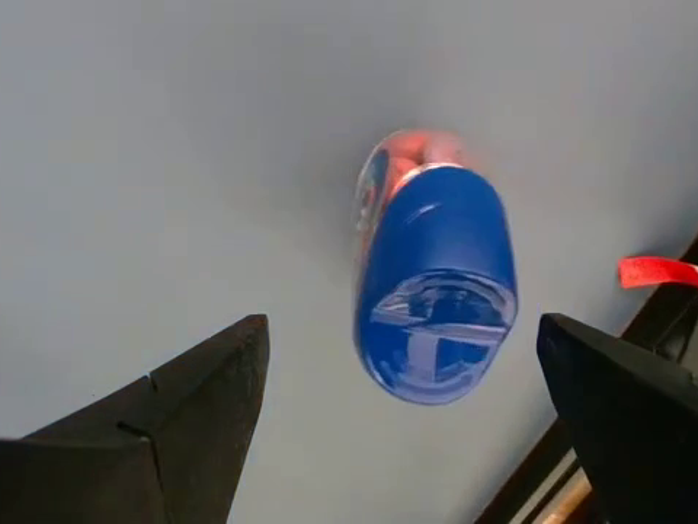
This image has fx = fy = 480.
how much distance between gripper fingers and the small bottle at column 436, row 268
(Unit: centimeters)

Close to 1.8 centimeters.

